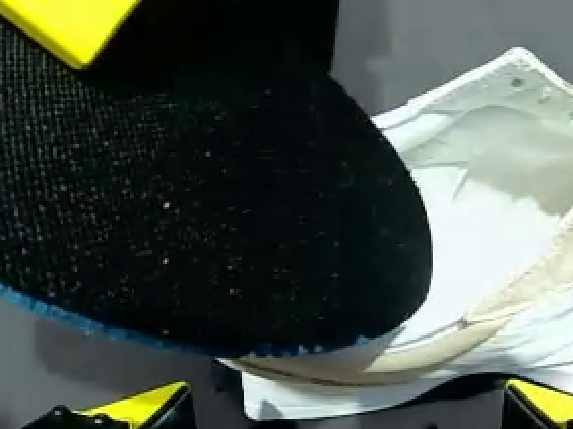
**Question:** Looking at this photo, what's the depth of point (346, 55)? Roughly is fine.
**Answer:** ~31 cm

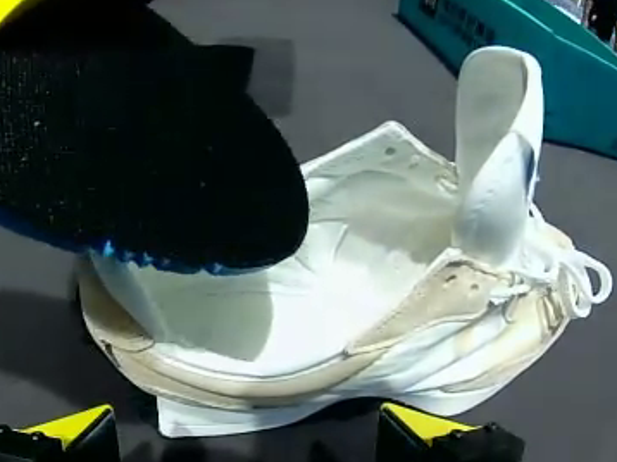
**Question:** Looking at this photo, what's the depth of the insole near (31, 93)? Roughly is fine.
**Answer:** ~5 cm

